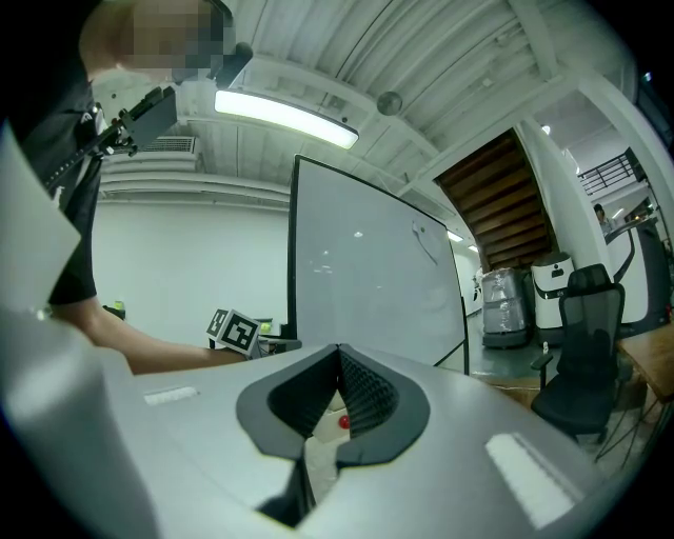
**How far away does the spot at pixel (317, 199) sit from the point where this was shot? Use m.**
0.507

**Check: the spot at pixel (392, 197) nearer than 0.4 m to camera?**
no

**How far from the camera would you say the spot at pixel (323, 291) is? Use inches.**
17.3

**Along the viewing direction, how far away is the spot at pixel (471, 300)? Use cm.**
377.4

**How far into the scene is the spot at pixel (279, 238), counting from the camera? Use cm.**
206.3

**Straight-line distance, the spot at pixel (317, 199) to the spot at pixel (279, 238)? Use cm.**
172.6

